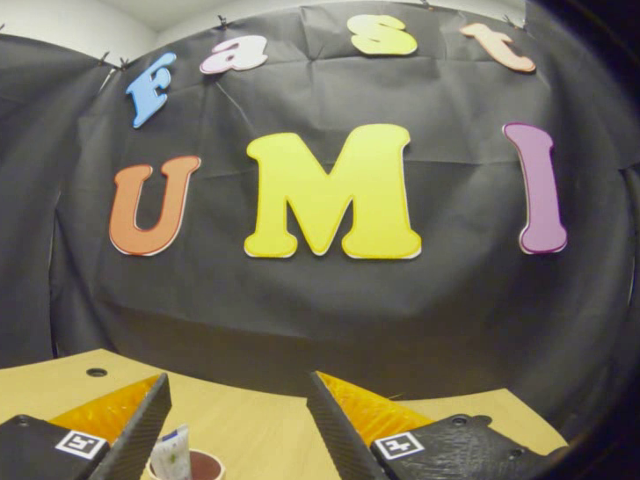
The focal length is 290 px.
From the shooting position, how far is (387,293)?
51.4 centimetres

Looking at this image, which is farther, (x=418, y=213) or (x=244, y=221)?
(x=244, y=221)

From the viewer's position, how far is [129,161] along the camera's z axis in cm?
73.4

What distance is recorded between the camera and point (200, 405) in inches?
17.56

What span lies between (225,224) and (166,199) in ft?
0.705

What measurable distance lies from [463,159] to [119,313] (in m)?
0.961

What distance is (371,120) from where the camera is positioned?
578 millimetres

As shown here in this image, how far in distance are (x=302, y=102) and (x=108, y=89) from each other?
101.0 cm

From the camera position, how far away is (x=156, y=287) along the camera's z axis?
61.3cm

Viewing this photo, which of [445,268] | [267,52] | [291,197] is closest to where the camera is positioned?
[445,268]

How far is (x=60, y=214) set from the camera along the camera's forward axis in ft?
2.351

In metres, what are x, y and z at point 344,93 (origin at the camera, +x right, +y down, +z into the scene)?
(0.084, -0.405, 0.614)

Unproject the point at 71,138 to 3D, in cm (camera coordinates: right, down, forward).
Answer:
(-98.6, -51.9, 76.2)

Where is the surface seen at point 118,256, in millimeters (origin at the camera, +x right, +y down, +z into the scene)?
(-577, 50, 664)

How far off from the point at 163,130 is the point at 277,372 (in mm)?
846

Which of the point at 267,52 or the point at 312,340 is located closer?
the point at 312,340

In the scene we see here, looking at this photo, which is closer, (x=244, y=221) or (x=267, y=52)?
(x=244, y=221)

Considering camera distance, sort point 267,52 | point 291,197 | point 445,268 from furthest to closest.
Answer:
point 267,52, point 291,197, point 445,268

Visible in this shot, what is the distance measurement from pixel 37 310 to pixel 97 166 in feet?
2.223

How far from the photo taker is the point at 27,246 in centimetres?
60.2

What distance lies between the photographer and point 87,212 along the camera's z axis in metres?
0.716

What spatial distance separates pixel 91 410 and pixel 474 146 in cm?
67.5

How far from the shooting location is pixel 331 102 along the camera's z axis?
2.019 ft
